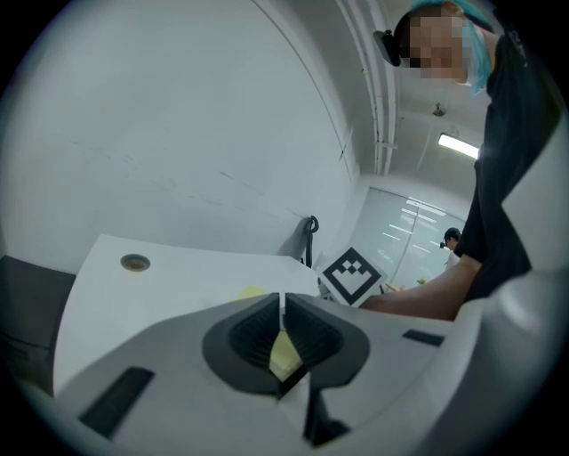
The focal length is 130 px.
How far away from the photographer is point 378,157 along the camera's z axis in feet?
6.468

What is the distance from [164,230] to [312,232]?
1309 mm

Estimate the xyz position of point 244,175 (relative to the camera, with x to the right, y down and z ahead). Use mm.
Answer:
(-224, -296, 718)

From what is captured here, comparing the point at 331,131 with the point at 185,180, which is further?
the point at 331,131

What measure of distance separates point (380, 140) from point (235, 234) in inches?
95.75

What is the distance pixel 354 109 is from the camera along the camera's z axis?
59.72 inches

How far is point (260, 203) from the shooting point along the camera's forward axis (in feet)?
2.897

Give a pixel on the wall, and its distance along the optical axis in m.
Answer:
(177, 134), 0.394 m

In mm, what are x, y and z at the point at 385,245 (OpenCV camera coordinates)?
(1923, 330, 2198)

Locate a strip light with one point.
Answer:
[458,145]

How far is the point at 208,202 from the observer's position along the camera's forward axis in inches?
24.16

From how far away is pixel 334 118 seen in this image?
3.915ft

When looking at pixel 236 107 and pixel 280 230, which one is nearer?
pixel 236 107

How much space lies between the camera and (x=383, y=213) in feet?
7.541

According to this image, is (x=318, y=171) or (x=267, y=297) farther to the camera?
(x=318, y=171)

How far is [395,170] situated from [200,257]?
3465mm

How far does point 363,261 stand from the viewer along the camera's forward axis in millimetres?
145

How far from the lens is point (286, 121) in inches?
30.60

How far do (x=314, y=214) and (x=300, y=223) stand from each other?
0.268 meters
